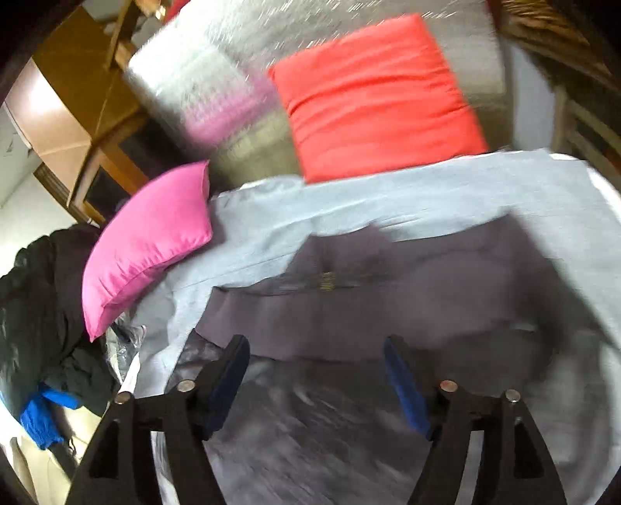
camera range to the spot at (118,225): 34.0 cm.
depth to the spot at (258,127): 59.4 cm.
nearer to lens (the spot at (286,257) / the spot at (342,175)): The spot at (286,257).
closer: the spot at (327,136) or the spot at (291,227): The spot at (291,227).
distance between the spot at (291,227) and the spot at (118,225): 34.9 cm.
